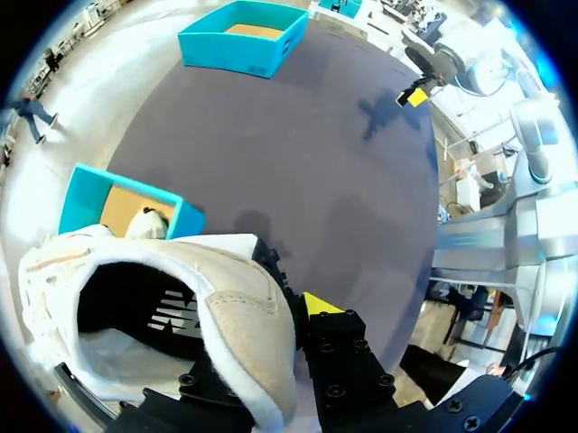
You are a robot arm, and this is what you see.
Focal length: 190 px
What's the length of the vector from pixel column 275, row 216 to pixel column 412, row 125? (in cm)
60.2
how far away is pixel column 412, row 125 from the camera in this shot
(in cm)
52.5
I'd like the distance from the camera to pixel column 388, row 89. (in cm)
53.2
Pixel column 450, row 238 or pixel column 202, row 123: which one is nearer the camera?
pixel column 202, row 123
